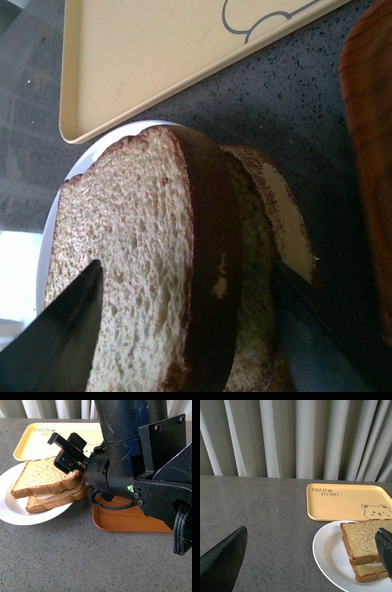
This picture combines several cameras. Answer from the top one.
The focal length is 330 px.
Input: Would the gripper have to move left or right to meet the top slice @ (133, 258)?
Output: That's left.
